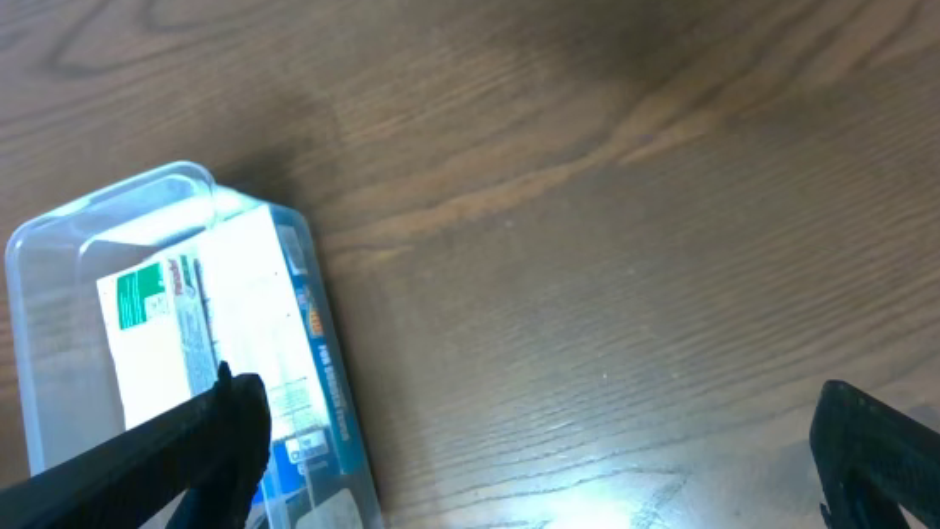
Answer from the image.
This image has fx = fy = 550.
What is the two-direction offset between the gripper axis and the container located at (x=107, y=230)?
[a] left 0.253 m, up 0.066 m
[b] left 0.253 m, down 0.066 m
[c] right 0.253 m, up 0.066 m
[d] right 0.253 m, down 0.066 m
[b] left 0.253 m, down 0.066 m
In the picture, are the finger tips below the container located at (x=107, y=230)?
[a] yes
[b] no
[a] yes
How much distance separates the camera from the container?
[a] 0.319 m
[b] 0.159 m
[a] 0.319 m
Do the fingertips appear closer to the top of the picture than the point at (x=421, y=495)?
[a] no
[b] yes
[b] yes
